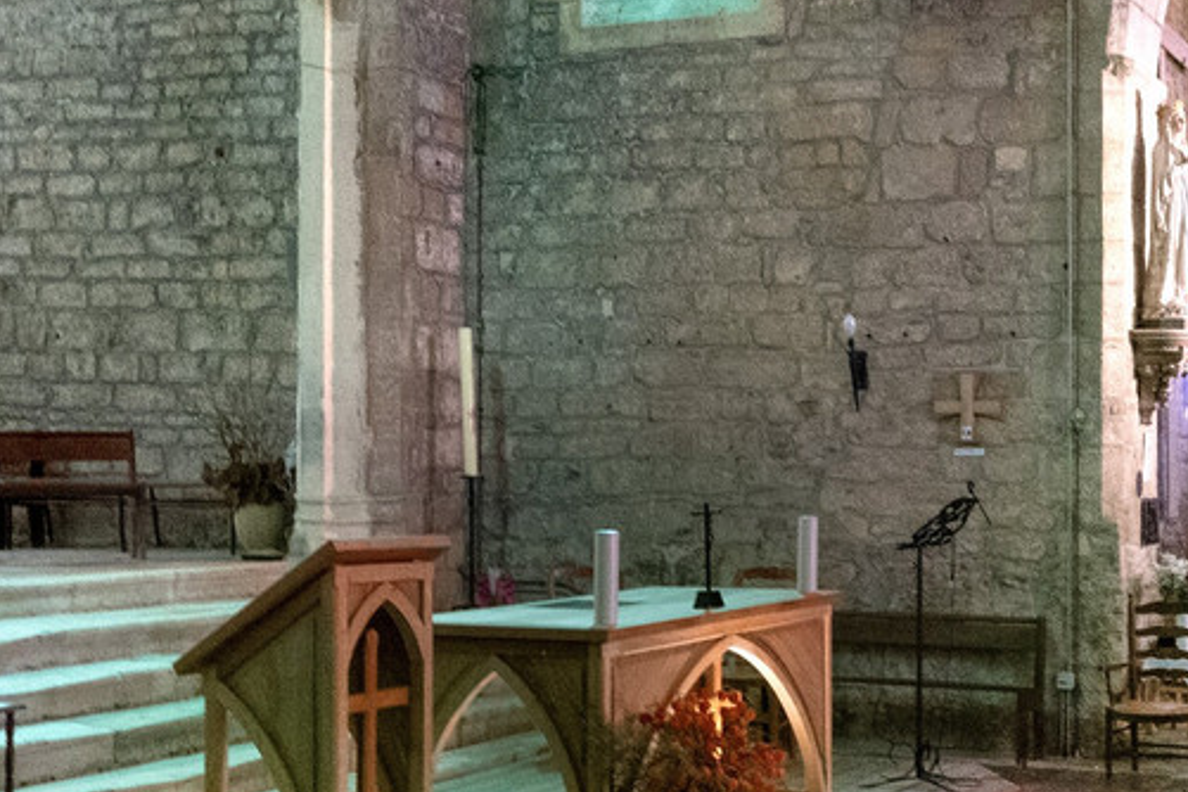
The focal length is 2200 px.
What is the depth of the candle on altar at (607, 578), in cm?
545.7
